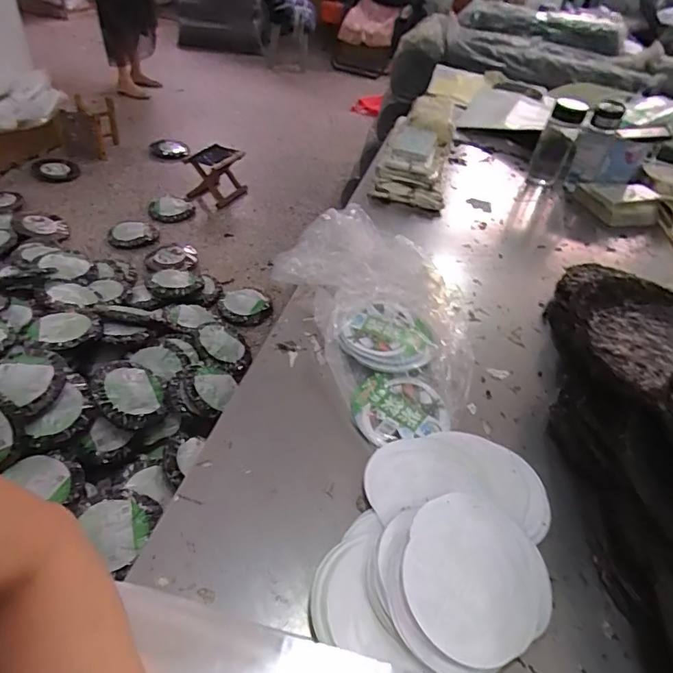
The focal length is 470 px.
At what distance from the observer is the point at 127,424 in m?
1.188

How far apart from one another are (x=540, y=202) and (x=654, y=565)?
0.889 metres

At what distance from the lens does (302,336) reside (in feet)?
2.246

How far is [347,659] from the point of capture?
1.261ft

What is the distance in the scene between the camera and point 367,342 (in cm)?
64.6

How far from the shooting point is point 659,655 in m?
0.425

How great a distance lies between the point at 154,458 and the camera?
1197mm

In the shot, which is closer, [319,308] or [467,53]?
[319,308]

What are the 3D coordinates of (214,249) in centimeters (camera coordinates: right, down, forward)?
(-51.8, -37.2, 202.2)

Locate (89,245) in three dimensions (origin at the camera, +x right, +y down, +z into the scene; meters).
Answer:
(-0.990, -0.364, 1.900)

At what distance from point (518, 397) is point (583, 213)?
25.14 inches

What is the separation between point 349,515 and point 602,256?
0.774 meters

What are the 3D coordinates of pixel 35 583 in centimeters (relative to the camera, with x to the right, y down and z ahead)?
(-18.3, 15.0, 28.9)

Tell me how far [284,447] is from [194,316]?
1.169 metres

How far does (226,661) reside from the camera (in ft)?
1.257

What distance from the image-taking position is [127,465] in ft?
3.796

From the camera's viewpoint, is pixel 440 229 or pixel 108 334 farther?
pixel 108 334

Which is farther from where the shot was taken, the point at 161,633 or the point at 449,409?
the point at 449,409

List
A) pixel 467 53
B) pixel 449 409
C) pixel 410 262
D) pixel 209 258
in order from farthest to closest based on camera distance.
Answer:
pixel 209 258 > pixel 467 53 > pixel 410 262 > pixel 449 409

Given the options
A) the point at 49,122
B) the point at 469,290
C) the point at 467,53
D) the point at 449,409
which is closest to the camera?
the point at 449,409

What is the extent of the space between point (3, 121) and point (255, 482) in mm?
2603

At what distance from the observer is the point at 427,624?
1.316 ft

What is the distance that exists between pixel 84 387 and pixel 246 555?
0.932 metres
